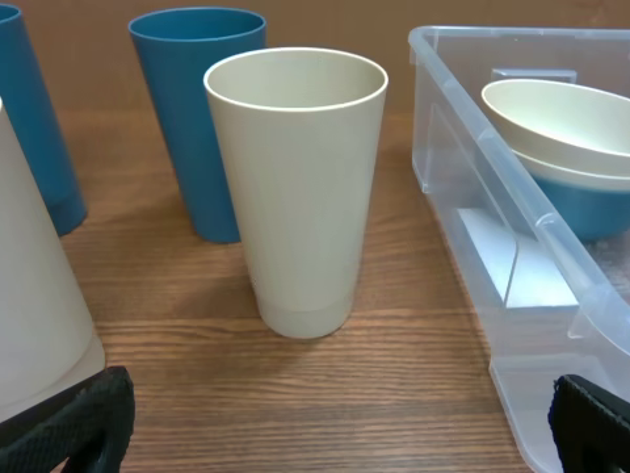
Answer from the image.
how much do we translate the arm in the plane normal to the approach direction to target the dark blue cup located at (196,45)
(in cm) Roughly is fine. left by 9, up by 6
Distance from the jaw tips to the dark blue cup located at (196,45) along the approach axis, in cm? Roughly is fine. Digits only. 21
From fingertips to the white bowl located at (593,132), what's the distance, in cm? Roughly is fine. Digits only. 42
